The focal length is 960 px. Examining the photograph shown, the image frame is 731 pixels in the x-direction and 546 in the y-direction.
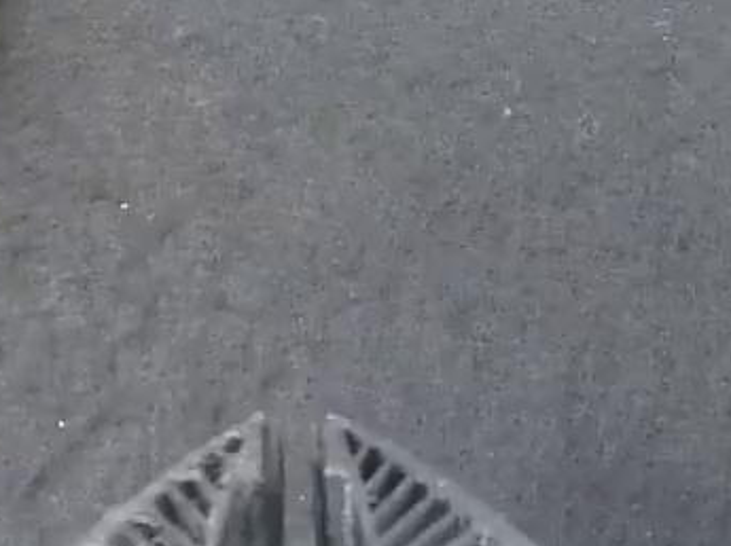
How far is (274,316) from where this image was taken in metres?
0.20

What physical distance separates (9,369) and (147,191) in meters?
0.05

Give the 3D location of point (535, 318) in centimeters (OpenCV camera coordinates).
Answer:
(3.6, 1.0, 20.1)

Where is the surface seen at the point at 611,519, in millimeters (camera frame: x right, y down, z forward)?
(47, 47, 181)

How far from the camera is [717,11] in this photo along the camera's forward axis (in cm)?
24.0

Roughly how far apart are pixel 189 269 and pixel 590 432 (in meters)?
0.09

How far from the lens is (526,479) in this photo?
7.27 inches

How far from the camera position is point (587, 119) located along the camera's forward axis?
0.23 meters

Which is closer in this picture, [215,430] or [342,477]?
[342,477]

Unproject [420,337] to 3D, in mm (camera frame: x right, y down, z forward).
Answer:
(12, 14, 200)

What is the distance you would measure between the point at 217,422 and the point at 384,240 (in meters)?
0.05

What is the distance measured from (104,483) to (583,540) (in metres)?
0.09

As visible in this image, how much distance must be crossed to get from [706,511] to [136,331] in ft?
0.40

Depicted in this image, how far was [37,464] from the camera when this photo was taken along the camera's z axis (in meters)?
0.19

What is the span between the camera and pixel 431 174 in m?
0.22

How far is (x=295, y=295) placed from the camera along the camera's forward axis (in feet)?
0.68

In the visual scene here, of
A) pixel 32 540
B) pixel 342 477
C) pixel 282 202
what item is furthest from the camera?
pixel 282 202

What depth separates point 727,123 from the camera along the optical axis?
223 mm

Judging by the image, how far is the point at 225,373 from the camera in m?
0.20

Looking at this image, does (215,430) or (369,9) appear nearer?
(215,430)

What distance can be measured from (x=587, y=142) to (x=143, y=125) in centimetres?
10.4

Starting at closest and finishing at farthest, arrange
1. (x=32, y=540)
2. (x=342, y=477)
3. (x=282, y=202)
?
1. (x=342, y=477)
2. (x=32, y=540)
3. (x=282, y=202)

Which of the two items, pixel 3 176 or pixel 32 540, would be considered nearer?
pixel 32 540
